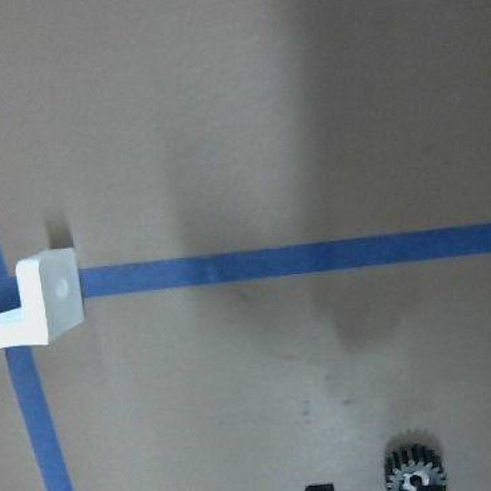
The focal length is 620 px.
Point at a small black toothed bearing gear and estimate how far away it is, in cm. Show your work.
Location: (413, 466)
Edge pixels: (387, 488), (438, 456)
Span in pixels = √((438 − 387)² + (488 − 456)²) = 60 px
Physical span ≈ 2.1 cm
Depth = focal length × physical span / span in pixels = 620 × 2.1 / 60 = 21.7 cm
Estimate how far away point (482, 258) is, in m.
0.20
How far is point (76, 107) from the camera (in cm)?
18.7
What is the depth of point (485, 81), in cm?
18.5
